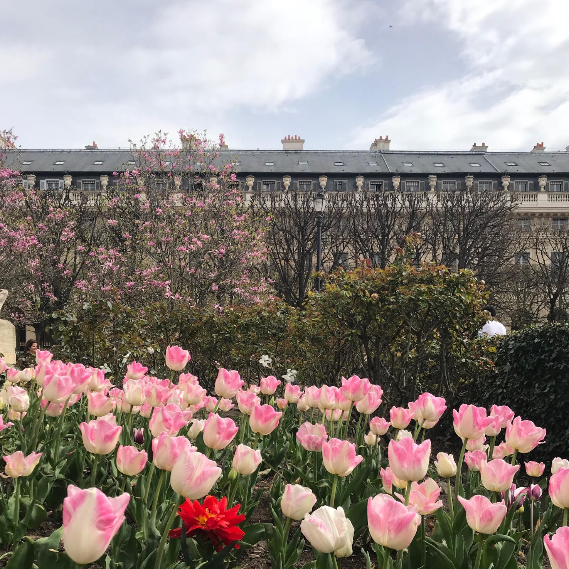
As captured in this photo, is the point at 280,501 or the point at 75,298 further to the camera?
the point at 75,298

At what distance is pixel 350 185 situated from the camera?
40000mm

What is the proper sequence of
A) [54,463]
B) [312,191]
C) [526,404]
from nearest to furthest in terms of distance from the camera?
[54,463]
[526,404]
[312,191]

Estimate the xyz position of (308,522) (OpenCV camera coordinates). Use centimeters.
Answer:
(6, 54, 126)

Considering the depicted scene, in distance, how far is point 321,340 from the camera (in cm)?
684

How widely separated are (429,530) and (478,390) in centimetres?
398

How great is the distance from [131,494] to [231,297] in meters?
16.7

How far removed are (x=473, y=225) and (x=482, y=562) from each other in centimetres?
2770

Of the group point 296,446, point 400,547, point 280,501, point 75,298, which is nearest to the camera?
point 400,547

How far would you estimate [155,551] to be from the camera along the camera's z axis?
157cm

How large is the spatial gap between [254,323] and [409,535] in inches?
262

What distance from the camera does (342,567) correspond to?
2.16 meters

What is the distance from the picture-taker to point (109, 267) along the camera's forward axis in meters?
16.9

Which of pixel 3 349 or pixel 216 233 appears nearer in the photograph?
pixel 3 349

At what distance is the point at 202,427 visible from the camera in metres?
2.38

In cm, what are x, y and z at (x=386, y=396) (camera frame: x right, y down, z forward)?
(118, 130, 638)

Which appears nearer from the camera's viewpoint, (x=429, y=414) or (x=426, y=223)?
(x=429, y=414)

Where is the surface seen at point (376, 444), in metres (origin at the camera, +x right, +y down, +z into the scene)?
(0.57, 0.99, 3.40)

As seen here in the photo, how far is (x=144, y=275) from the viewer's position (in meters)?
15.3

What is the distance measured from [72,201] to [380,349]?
77.3ft

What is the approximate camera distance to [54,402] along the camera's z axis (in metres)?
2.43

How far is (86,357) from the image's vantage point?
696cm

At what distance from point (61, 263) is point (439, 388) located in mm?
21426
